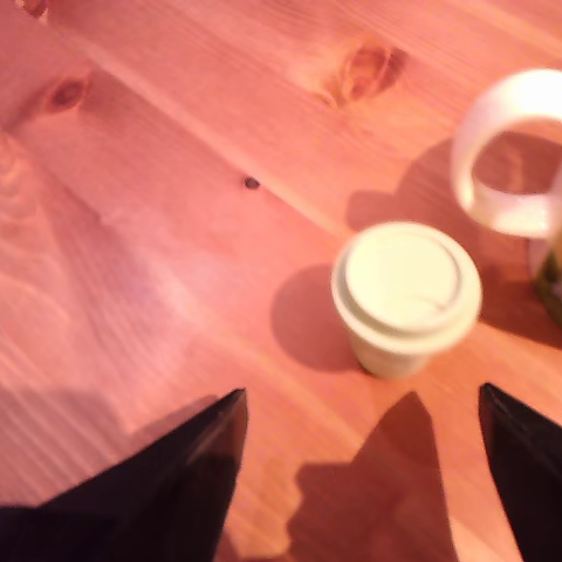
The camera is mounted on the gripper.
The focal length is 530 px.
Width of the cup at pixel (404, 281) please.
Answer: The cup at pixel (404, 281): about 35 mm.
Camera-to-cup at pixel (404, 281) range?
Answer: It's roughly 128 mm from the lens.
